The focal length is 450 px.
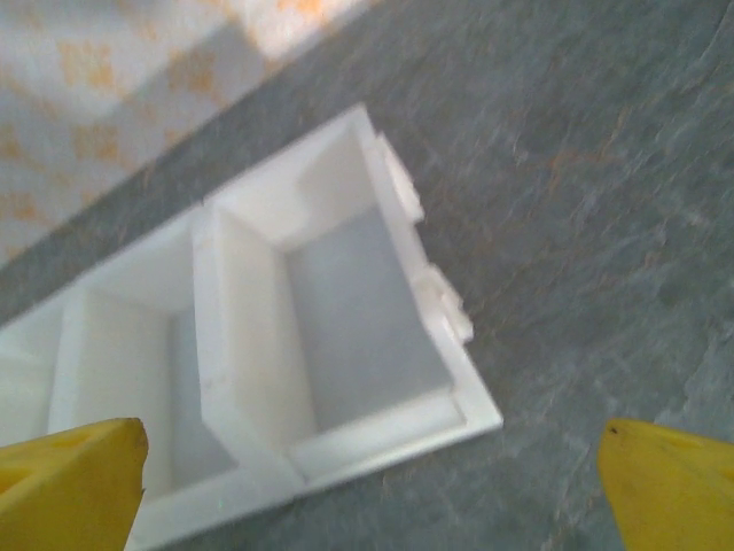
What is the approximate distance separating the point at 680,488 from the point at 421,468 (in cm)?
18.6

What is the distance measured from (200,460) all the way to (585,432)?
245 millimetres

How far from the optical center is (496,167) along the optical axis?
295 millimetres

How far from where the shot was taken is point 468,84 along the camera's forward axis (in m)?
0.334

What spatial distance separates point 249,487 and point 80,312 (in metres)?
0.172

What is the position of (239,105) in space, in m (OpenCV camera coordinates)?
(-0.138, -0.174, 0.466)

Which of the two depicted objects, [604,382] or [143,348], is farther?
[143,348]

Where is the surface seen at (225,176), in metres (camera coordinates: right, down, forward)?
(-0.140, -0.091, 0.426)

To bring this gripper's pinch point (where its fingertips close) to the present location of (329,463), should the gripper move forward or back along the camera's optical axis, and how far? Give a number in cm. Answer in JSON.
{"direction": "forward", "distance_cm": 13.2}

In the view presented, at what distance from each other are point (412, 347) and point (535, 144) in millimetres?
152

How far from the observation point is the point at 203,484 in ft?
0.802

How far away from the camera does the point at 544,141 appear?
0.286 metres

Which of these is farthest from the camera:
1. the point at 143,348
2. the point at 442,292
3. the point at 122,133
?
the point at 122,133

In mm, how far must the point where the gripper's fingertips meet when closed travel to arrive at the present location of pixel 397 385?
175

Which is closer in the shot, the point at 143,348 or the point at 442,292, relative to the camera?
the point at 442,292

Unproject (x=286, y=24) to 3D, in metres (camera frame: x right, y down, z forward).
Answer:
(-0.087, -0.251, 0.452)

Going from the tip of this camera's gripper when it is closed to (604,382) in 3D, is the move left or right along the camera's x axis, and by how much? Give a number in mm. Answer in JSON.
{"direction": "right", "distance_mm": 114}

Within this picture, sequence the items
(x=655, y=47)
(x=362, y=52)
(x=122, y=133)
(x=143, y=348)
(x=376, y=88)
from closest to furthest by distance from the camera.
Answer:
(x=655, y=47) < (x=143, y=348) < (x=376, y=88) < (x=362, y=52) < (x=122, y=133)

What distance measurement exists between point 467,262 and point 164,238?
199mm

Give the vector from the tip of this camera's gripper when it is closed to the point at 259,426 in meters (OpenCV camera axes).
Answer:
(-0.057, 0.043, 0.133)

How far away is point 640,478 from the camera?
3.17 inches

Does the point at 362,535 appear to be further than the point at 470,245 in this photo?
No

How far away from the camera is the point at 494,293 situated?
0.262m

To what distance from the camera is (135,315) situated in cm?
34.0

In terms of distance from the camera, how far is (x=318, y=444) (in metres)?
0.223

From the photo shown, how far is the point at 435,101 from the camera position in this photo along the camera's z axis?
34.2 centimetres

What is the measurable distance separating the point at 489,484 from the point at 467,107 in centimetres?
24.9
